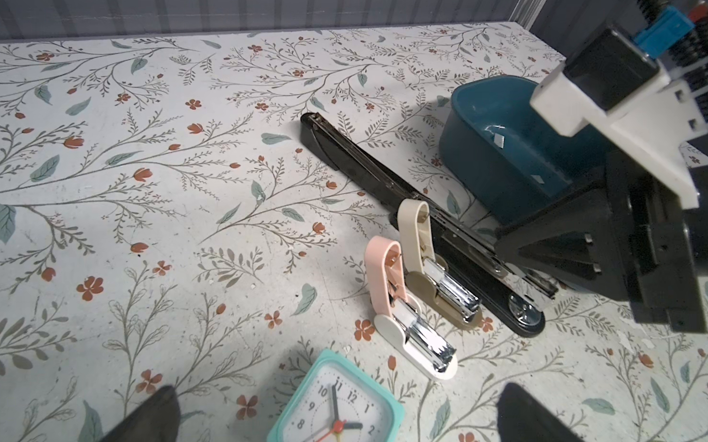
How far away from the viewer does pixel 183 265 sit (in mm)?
243

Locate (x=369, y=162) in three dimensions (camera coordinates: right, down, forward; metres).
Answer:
(0.014, -0.054, 0.318)

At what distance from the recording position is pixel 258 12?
50.0cm

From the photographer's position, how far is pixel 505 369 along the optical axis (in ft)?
0.839

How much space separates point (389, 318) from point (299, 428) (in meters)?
0.088

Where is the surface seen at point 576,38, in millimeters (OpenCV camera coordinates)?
(474, -365, 713)

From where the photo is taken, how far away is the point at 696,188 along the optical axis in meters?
0.178

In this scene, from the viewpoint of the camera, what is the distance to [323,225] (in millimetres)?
296

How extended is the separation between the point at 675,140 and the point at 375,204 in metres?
0.210

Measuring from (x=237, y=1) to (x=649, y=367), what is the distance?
63.0 cm

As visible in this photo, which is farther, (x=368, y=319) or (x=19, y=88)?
(x=19, y=88)

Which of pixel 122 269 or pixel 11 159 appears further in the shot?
pixel 11 159

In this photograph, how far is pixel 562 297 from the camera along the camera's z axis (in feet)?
1.014

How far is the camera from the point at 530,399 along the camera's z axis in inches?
3.42

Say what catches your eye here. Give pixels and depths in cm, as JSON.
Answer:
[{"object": "pink stapler", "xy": [390, 279], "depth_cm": 22.9}]

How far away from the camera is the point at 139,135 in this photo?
308 millimetres

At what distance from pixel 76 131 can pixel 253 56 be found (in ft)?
0.756

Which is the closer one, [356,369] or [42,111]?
[356,369]
